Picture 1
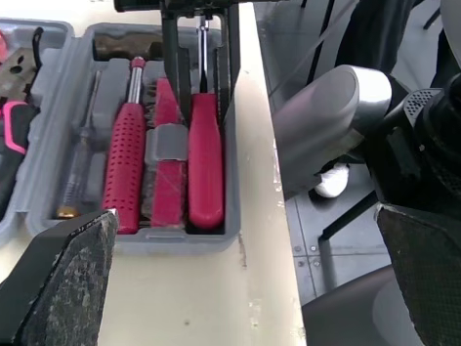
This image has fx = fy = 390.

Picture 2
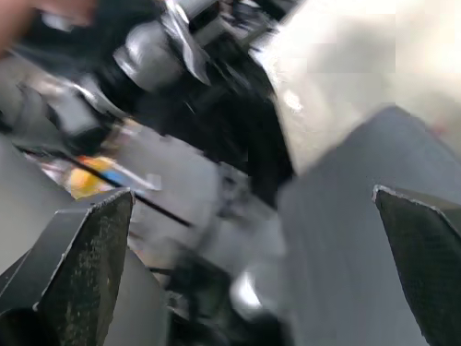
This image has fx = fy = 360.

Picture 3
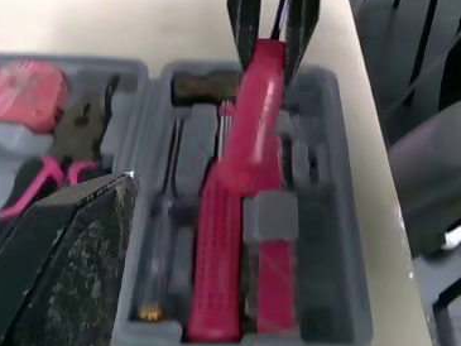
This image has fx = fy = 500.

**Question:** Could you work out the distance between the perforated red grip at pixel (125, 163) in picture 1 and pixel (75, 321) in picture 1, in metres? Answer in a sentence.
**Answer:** The real-world distance between the perforated red grip at pixel (125, 163) in picture 1 and pixel (75, 321) in picture 1 is approximately 0.171 m.

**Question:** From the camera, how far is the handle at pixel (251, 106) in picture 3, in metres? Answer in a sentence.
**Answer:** The handle at pixel (251, 106) in picture 3 sits 0.235 m from the camera.

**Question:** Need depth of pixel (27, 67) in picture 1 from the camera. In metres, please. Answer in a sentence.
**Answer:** The distance from the camera to pixel (27, 67) in picture 1 is 0.276 m.

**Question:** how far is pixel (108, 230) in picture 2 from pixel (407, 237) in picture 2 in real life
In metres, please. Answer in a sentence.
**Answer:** Pixel (407, 237) in picture 2 and pixel (108, 230) in picture 2 are 0.070 m apart.

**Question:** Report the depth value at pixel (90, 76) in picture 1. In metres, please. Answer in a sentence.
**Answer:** The camera is separated from pixel (90, 76) in picture 1 by 0.284 m.

